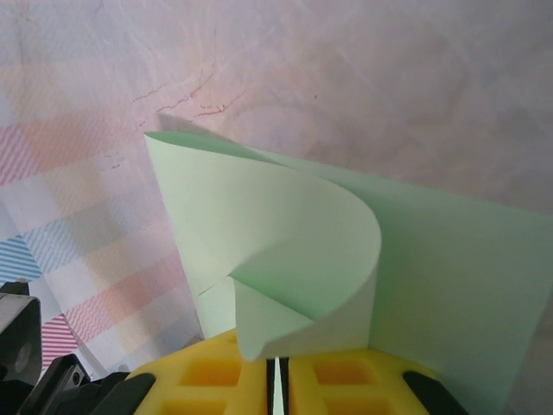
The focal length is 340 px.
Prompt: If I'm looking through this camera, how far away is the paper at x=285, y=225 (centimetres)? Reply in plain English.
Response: The image puts the paper at x=285, y=225 at a depth of 7.8 cm.

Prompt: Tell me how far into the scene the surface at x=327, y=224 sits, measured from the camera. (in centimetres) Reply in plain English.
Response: The surface at x=327, y=224 is at a depth of 6.9 cm.

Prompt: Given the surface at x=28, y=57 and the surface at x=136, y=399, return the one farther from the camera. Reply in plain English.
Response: Between the surface at x=28, y=57 and the surface at x=136, y=399, the more distant from the lens is the surface at x=28, y=57.

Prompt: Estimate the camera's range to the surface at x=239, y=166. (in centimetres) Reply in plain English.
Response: The range from the camera to the surface at x=239, y=166 is 7.7 cm.

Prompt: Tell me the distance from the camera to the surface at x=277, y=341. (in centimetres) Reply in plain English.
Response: Along the camera's viewing axis, the surface at x=277, y=341 is 7.0 cm out.

